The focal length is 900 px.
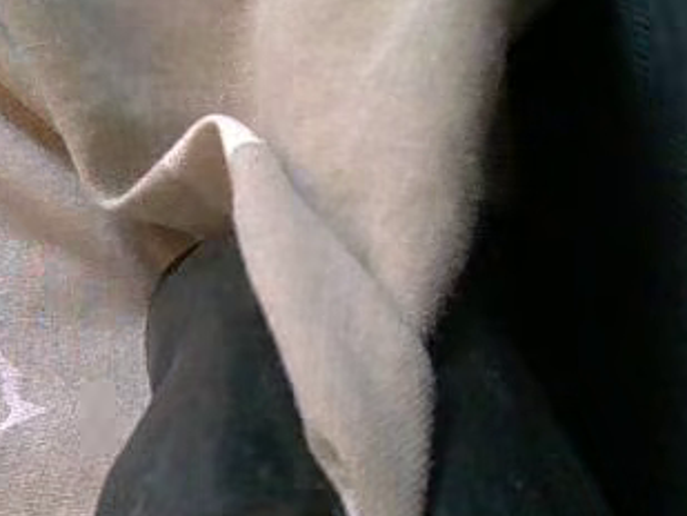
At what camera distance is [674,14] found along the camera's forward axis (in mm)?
71

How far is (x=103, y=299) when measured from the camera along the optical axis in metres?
0.09

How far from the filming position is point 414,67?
0.220 feet

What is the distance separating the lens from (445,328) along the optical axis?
61mm

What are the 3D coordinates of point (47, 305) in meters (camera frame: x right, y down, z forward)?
(-0.030, 0.005, 0.088)

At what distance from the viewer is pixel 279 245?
6.1cm

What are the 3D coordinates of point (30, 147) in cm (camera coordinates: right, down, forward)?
(-3.0, -1.0, 8.5)

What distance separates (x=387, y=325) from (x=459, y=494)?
0.040ft

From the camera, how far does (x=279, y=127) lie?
7.4 centimetres

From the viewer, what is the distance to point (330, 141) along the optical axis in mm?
71

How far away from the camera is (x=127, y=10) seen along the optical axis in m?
0.08

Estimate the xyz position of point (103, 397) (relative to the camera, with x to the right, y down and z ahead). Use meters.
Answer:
(-0.024, 0.014, 0.088)

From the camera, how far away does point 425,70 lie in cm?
6.7
